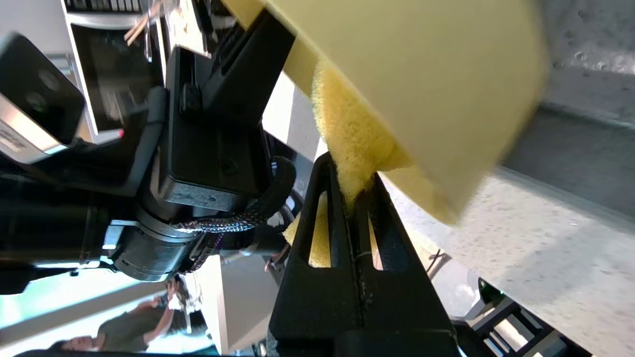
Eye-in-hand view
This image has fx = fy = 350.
Query: Depth to pixel (179, 19), please. Roughly is fine.
Result: 98 cm
Query: Give me the depth of pixel (627, 41). Roughly is fine.
Result: 36 cm
Query: Compared with pixel (33, 321), is pixel (633, 348) farther from the camera? Reply YES or NO.
Result: NO
Query: From the camera, how far is pixel (168, 177)? Roughly is fine.
Result: 14 cm
Query: Camera-to-pixel (53, 19) range? Roughly is fine.
Result: 129 cm
Query: Pixel (552, 15) is how far from the camera? Roughly is fine.
Result: 41 cm
Query: Length of the straight line joining pixel (179, 19) and pixel (33, 321)? Roughly is fine.
Result: 368 cm
